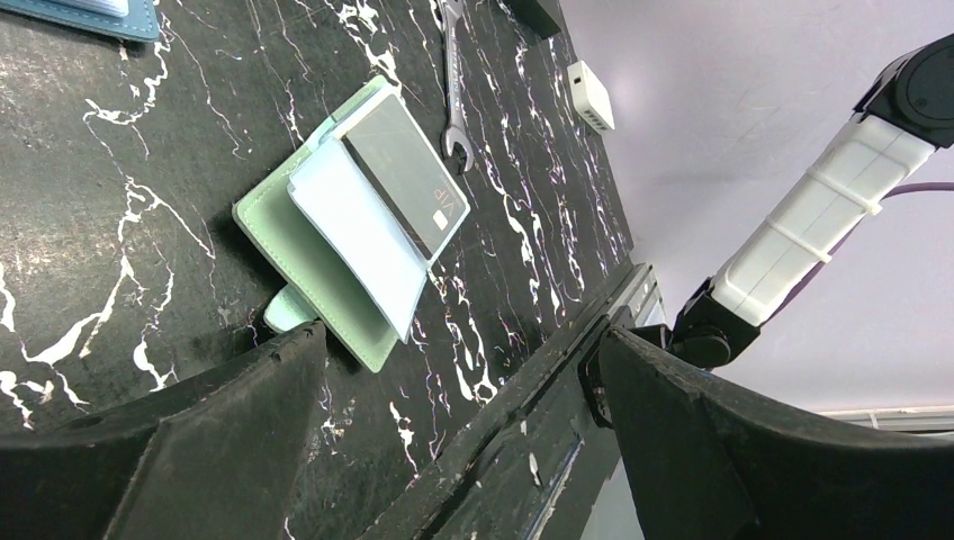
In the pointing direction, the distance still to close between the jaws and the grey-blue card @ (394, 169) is 13.9 centimetres.
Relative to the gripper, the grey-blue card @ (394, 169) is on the left.
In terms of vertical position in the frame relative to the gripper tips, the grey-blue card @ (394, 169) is further up.
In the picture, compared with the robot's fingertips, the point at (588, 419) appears lower.
